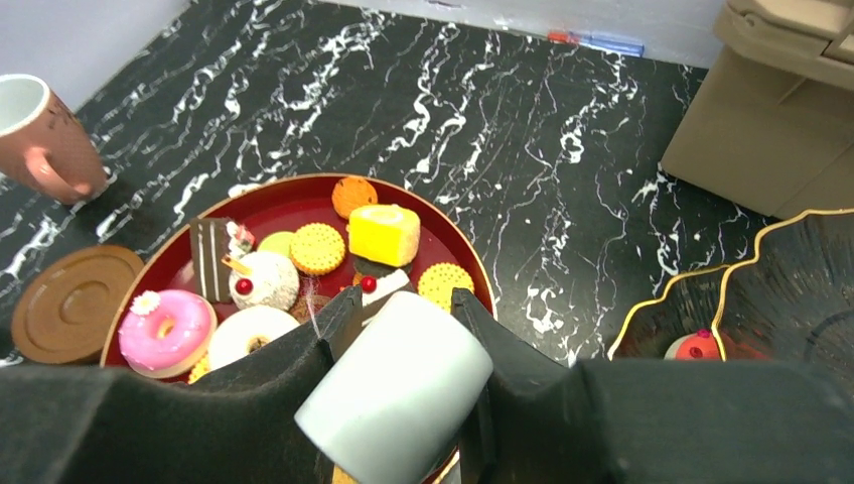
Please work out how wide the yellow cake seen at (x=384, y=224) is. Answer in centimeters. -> roughly 5.9 cm
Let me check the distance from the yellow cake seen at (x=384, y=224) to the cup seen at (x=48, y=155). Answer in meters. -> roughly 0.300 m
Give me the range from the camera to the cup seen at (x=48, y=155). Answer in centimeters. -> roughly 37.4 cm
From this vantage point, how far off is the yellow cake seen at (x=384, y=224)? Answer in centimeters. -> roughly 35.0 cm
